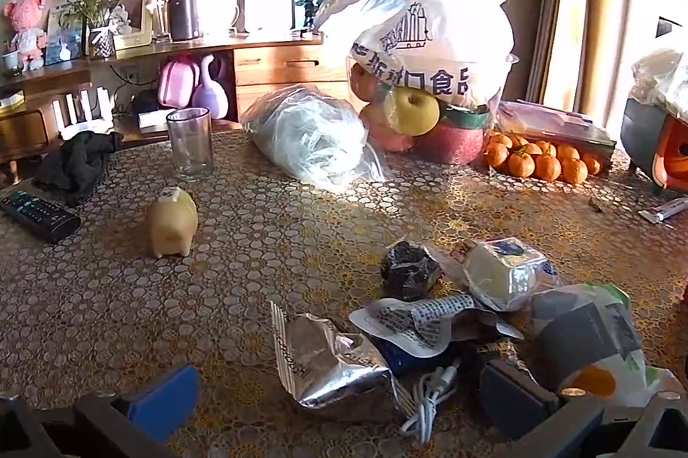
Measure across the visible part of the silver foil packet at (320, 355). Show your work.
Physical span ~ 5.7 cm
Endpoints: (276, 355), (381, 356)
Span in the image = sqrt((381 - 276)**2 + (356 - 355)**2) = 105 px
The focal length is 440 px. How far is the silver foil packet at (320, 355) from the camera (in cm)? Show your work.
Depth = focal length * physical span / span in the image = 440 * 5.7 / 105 = 23.9 cm
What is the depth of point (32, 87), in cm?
146.6
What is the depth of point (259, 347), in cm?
29.6
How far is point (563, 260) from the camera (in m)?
0.385
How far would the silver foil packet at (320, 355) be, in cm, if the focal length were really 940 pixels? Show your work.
Depth = focal length * physical span / span in the image = 940 * 5.7 / 105 = 51.0 cm
